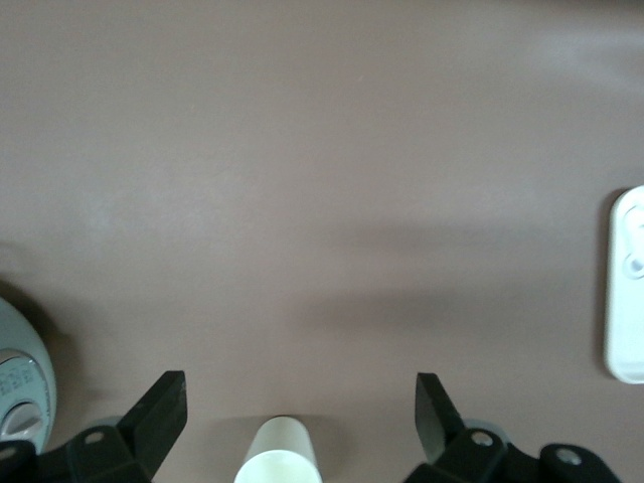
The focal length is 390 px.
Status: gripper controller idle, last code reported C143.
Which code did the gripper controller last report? C143
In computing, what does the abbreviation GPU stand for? Graphics processing unit
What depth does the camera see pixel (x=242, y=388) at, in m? 0.421 m
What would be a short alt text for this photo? Gripper above pale objects on a plain surface
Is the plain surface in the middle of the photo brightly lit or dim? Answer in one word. Dim
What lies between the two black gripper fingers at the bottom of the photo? A white cylindrical object
